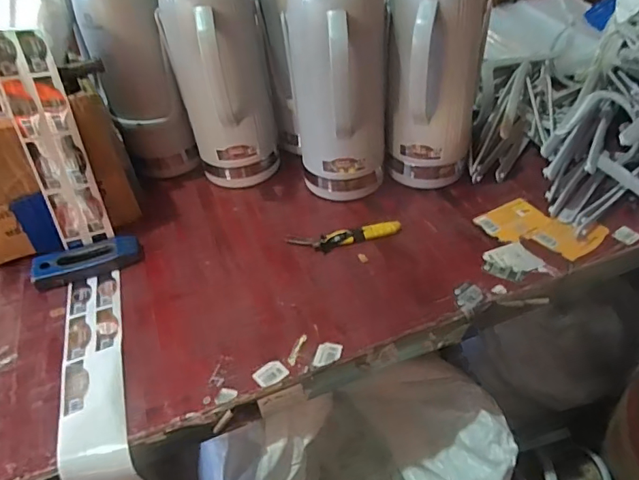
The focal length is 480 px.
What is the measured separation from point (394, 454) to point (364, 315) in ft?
0.971

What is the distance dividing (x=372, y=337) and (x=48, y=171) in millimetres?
474

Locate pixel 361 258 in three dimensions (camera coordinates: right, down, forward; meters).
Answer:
(0.059, 0.025, 0.668)

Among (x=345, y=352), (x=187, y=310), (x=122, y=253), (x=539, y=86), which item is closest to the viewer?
(x=345, y=352)

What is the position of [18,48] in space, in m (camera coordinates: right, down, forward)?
(-0.367, -0.234, 0.601)

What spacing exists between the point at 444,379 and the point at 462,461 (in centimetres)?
12.0

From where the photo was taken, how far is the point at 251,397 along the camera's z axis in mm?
528

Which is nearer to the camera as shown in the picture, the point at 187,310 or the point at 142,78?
the point at 187,310

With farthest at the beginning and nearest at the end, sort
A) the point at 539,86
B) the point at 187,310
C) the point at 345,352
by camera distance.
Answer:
1. the point at 539,86
2. the point at 187,310
3. the point at 345,352

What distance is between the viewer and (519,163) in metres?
0.803

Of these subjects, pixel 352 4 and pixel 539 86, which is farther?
pixel 539 86

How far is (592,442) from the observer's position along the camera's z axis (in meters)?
1.026

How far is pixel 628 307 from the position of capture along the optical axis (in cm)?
96.6

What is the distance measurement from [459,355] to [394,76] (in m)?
0.682

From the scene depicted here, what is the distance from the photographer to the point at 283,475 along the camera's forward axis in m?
0.587

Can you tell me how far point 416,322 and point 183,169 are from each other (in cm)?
51.9

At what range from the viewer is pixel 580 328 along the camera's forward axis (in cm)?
99.2

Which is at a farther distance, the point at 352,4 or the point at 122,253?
the point at 122,253

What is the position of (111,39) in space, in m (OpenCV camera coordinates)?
(-0.303, -0.293, 0.711)

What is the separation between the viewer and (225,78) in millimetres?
658

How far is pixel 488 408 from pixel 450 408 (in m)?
0.057

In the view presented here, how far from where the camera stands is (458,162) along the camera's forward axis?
2.554 ft

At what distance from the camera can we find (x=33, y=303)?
25.86 inches
